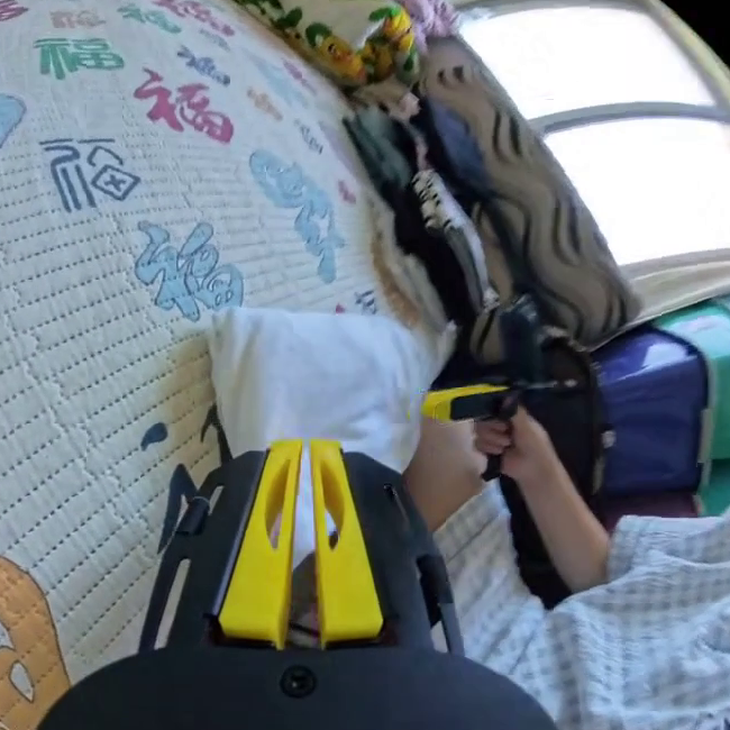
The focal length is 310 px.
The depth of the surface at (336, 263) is 0.437 meters.
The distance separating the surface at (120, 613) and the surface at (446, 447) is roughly 0.498 meters.
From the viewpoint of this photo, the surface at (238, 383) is 0.199 meters away.
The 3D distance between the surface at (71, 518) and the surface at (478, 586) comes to 0.470 meters.
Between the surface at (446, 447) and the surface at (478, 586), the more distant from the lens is the surface at (446, 447).
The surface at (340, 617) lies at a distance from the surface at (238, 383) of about 0.173 meters.
